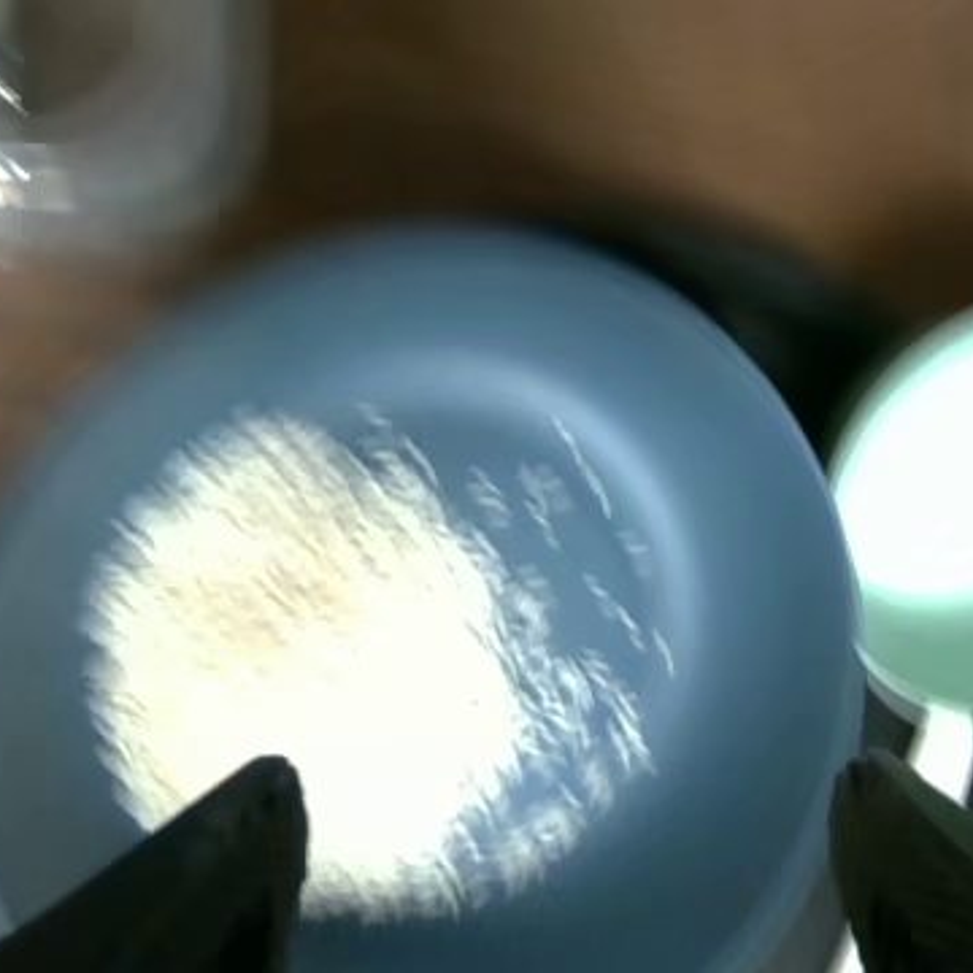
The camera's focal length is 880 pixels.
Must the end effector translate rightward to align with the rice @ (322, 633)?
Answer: No.
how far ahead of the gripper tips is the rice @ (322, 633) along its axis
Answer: About 11.1 cm.
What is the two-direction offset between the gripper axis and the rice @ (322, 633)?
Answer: 6.2 cm left; 5.7 cm down.
